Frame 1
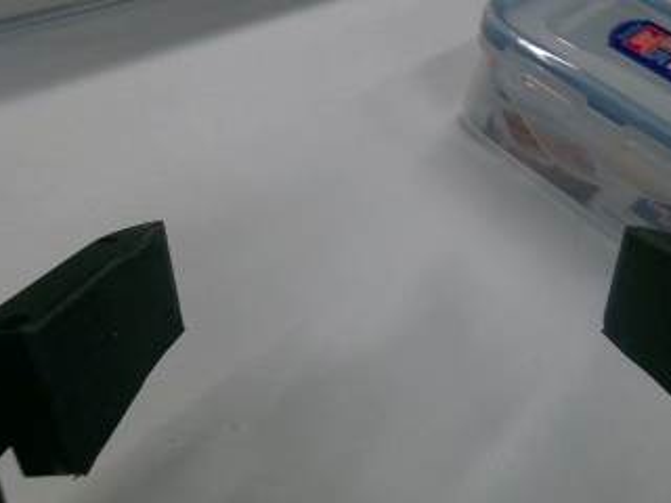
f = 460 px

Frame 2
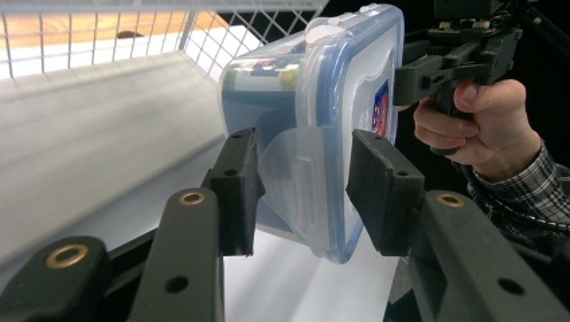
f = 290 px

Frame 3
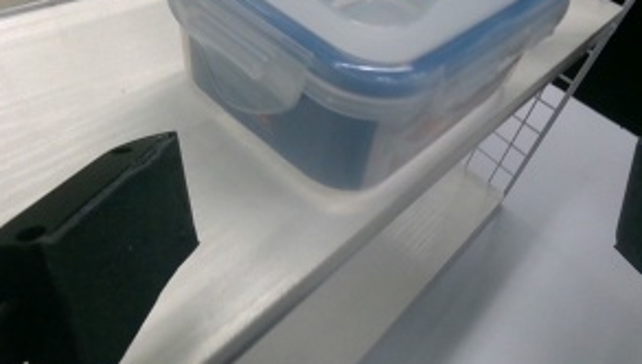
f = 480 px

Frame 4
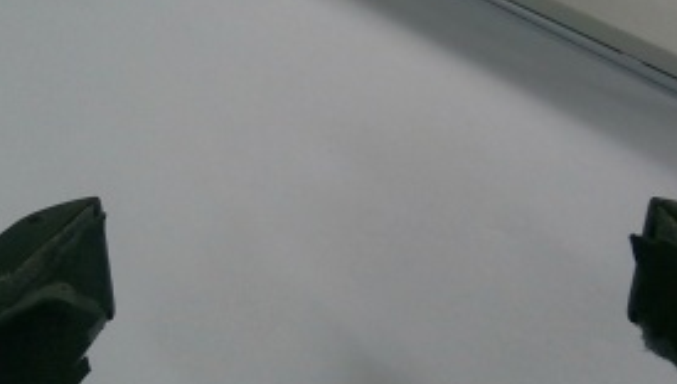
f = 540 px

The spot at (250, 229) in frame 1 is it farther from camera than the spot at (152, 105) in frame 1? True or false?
False.
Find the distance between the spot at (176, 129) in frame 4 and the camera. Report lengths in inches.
8.6 in, roughly.
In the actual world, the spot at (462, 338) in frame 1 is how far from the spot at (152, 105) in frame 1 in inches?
Straight line: 5.9 in.
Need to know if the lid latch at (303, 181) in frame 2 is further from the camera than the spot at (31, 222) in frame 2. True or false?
False.
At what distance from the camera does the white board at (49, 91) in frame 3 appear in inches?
The camera is 6.3 in from the white board at (49, 91) in frame 3.
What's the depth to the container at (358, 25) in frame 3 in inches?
That's 4.6 in.
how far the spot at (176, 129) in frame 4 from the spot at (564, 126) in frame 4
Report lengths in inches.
Straight line: 6.3 in.
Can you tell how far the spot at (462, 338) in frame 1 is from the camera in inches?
Approximately 5.6 in.
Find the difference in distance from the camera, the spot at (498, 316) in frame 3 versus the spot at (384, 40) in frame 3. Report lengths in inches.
The spot at (498, 316) in frame 3 is 9.3 in farther back.
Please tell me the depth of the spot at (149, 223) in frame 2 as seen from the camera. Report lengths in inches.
The depth is 10.6 in.
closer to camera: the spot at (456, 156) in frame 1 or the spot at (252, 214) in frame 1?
The spot at (252, 214) in frame 1 is nearer.
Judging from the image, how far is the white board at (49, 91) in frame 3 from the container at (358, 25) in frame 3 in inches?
About 4.1 in apart.
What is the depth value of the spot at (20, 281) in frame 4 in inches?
Close to 2.6 in.
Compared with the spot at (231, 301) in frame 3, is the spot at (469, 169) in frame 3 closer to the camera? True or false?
False.
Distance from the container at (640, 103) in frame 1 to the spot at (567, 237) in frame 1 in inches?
It comes to 2.1 in.
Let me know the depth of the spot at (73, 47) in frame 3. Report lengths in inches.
It's roughly 6.9 in from the lens.
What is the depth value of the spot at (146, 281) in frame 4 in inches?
Around 6.9 in.
